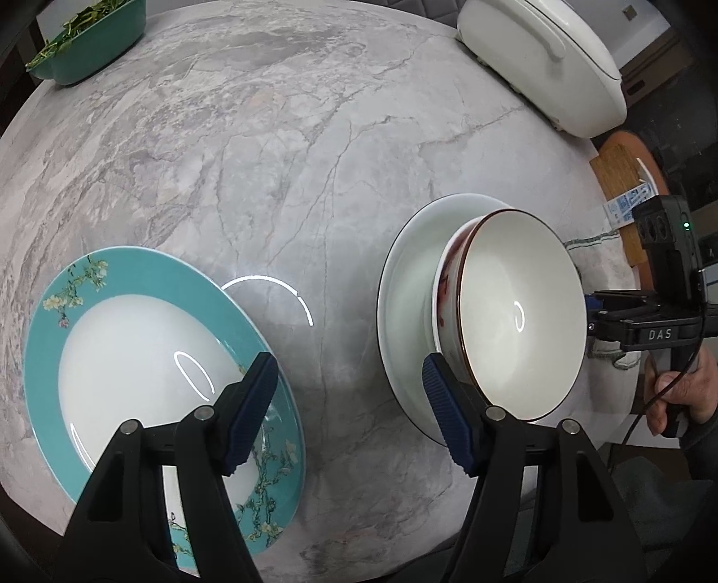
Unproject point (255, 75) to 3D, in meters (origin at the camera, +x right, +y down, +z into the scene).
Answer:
(-0.095, -0.211, 0.200)

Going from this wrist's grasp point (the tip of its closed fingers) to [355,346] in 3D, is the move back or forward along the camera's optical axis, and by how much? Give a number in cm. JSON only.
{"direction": "forward", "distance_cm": 4.3}

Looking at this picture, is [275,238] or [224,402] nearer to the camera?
[224,402]

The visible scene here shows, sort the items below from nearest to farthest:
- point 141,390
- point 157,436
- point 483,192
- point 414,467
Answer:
point 157,436
point 141,390
point 414,467
point 483,192

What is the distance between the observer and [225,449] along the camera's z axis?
0.066 m

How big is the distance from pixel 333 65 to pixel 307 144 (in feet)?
0.417

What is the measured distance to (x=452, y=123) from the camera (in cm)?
22.4

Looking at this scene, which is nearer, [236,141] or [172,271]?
[172,271]

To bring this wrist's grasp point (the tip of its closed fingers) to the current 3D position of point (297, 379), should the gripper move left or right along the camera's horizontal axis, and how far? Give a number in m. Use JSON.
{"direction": "left", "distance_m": 0.033}

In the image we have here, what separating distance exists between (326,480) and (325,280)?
0.446 feet

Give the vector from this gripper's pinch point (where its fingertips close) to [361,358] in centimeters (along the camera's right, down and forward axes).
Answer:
(0.7, 1.1, 4.3)

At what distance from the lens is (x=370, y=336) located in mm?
178

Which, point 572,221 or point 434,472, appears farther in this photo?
point 572,221

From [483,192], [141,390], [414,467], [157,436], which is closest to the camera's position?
[157,436]

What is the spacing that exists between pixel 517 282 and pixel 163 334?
0.705 feet

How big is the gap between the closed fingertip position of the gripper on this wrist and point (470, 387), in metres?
0.062

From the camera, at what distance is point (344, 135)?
0.667ft

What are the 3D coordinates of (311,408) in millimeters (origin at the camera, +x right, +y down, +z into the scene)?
(-25, 75, 160)

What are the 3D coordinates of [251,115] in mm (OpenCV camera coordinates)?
(-85, -147, 190)

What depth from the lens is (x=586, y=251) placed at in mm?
237

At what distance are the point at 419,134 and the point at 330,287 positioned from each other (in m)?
0.164

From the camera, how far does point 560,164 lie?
0.888 ft

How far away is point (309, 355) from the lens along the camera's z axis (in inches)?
6.56

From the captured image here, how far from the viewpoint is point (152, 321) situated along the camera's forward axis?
0.137m

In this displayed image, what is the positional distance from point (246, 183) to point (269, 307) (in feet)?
0.299

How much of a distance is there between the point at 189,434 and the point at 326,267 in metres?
0.132

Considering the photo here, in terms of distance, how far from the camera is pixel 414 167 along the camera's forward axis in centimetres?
21.0
